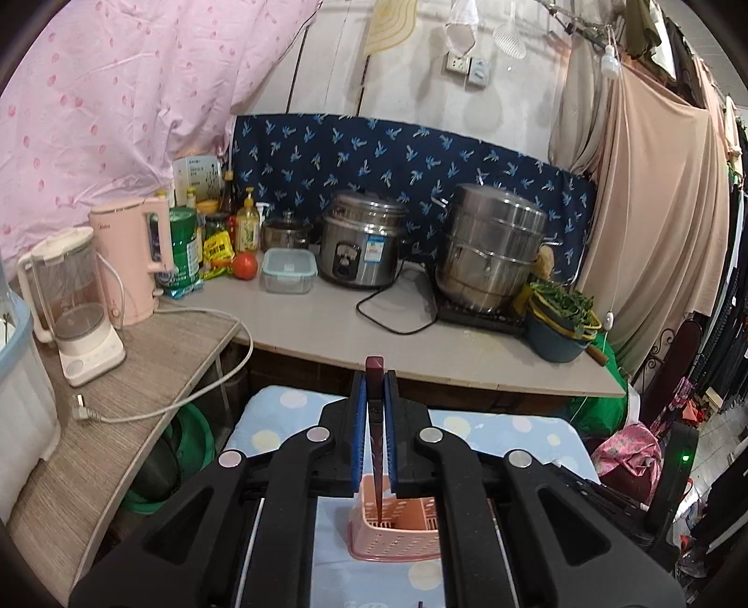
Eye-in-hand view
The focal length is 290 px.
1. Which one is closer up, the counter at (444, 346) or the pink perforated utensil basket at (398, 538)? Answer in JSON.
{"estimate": "pink perforated utensil basket"}
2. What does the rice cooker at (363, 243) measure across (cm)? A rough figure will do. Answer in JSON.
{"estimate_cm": 22}
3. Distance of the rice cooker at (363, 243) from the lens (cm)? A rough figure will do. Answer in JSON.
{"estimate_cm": 75}
